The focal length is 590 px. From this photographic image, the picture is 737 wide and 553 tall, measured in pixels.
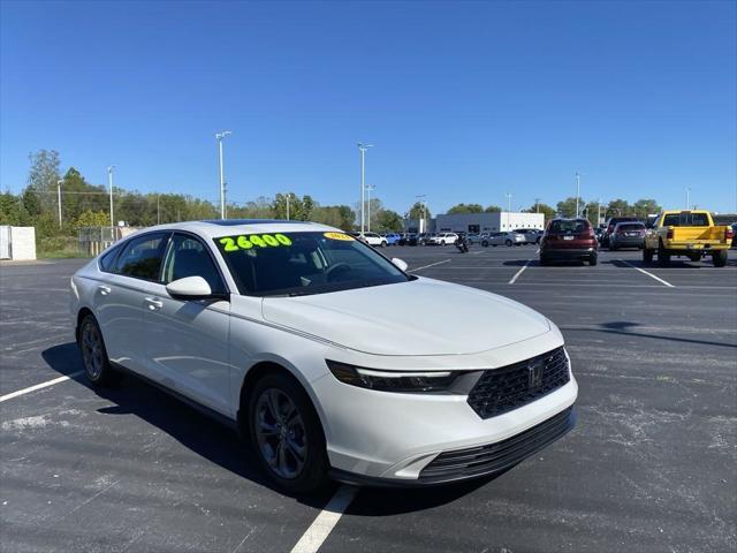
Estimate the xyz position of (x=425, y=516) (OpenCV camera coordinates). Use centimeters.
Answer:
(31, 131, 320)

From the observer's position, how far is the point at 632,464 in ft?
12.6

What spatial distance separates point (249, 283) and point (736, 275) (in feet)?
55.5

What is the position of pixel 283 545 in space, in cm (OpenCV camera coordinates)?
(-43, 136, 296)

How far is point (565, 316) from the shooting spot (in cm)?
966

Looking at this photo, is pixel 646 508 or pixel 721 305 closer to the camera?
pixel 646 508

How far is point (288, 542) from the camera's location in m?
2.99

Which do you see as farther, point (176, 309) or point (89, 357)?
point (89, 357)

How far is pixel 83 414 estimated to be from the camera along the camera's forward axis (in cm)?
504

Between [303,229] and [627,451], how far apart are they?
9.55 feet

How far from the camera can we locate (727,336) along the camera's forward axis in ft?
25.4

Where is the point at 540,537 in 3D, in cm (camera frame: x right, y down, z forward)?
(88, 133, 300)

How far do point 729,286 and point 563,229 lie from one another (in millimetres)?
7369

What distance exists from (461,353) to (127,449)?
269cm

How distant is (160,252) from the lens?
16.0ft

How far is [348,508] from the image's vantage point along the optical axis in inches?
130

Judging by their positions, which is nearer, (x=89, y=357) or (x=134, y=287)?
(x=134, y=287)

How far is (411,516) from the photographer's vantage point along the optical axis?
10.5 feet

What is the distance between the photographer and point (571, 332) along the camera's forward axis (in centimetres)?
819

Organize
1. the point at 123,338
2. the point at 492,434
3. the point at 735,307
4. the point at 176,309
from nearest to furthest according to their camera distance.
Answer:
the point at 492,434 < the point at 176,309 < the point at 123,338 < the point at 735,307

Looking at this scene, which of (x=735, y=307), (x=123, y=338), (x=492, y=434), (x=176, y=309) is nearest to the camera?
(x=492, y=434)

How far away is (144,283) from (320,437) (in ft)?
8.04

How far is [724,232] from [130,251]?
65.0ft
